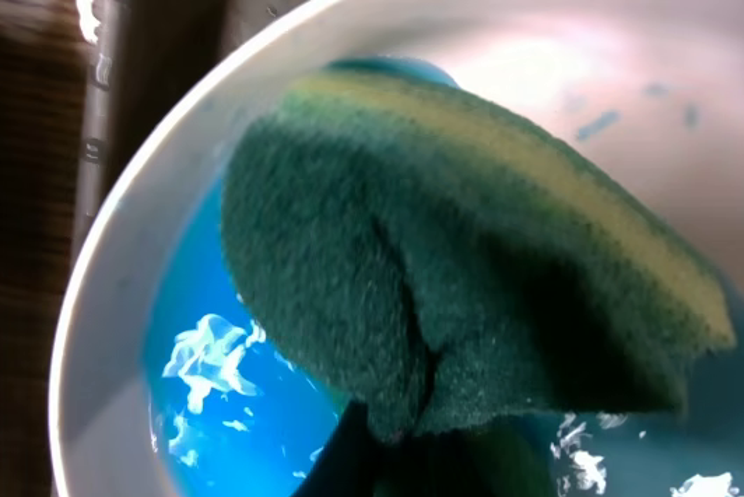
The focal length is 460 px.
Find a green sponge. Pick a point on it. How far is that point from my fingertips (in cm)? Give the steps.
Where the fingertips would meet: at (396, 414), depth ≈ 9.5 cm
Green sponge: at (460, 275), depth ≈ 7.9 cm
Forward = object depth - fingertip depth = 7.9 - 9.5 = -1.6 cm
Right of the fingertips ≈ 1.1 cm
Down from the fingertips ≈ -3.0 cm
Straight-line distance = sqrt(forward^2 + right^2 + down^2) = sqrt((-1.6)^2 + 1.1^2 + (-3.0)^2) = 3.6 cm
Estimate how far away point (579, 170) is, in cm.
8.4
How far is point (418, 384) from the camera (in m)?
0.081
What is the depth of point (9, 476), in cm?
10.9
